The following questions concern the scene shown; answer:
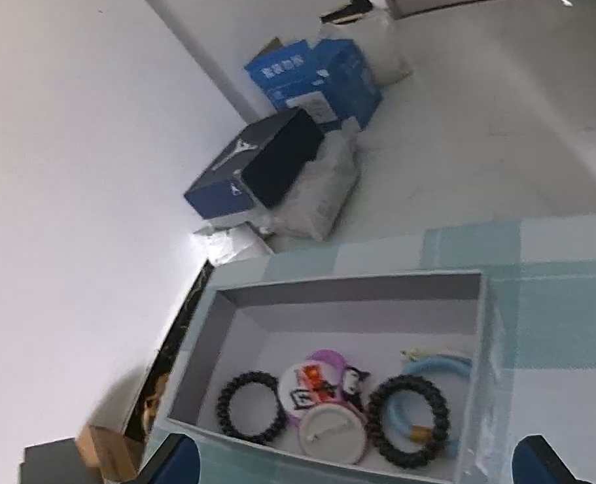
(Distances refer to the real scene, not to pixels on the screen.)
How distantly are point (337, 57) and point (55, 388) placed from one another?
123.9 cm

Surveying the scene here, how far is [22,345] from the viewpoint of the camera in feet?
2.498

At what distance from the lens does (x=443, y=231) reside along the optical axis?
0.902 feet

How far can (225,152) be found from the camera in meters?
1.195

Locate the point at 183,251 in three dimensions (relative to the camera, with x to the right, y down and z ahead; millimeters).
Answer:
(-326, 18, 1121)

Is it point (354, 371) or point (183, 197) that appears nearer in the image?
point (354, 371)

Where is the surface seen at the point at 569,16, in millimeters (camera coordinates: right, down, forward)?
(1090, -1074, 1267)

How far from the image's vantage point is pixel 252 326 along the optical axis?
29.3 cm

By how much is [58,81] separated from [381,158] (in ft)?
3.053

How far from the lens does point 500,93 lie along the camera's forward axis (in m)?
1.097

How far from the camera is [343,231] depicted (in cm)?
102.6

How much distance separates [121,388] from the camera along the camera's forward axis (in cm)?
93.6

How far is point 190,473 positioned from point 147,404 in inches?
35.23

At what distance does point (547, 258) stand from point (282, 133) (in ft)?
2.984

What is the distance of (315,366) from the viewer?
24.6cm

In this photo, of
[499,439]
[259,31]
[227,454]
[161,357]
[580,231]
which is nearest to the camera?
[499,439]

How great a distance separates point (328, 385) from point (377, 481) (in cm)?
7.3

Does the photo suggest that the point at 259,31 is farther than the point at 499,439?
Yes

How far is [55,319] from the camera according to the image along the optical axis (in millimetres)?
835

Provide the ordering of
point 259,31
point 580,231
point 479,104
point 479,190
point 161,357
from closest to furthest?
point 580,231 → point 479,190 → point 161,357 → point 479,104 → point 259,31

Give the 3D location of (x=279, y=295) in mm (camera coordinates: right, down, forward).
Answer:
(-12, 34, 252)

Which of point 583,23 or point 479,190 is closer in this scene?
point 479,190

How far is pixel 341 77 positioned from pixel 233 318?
1.145 meters
